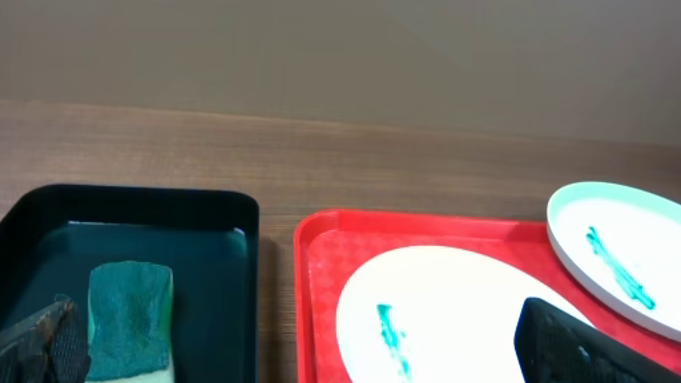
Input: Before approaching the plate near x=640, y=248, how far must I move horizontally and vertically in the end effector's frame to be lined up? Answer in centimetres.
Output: Right: 31.8 cm, down: 17.1 cm.
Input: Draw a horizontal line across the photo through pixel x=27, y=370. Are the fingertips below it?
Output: No.
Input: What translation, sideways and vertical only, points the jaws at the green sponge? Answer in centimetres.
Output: Left: 9.0 cm, down: 12.4 cm.
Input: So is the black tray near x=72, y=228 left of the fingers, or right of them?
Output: Left.
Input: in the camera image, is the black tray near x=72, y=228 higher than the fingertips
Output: Yes.
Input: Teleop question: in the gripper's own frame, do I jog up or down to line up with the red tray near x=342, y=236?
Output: Down.
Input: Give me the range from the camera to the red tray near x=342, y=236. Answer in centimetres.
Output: Around 39.1 cm.
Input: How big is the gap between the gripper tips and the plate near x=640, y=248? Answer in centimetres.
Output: Around 44.4 cm.
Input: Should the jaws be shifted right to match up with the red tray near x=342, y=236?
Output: Yes.
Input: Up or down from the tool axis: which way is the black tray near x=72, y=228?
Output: Down.
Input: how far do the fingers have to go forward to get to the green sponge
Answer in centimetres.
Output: Around 8.7 cm.
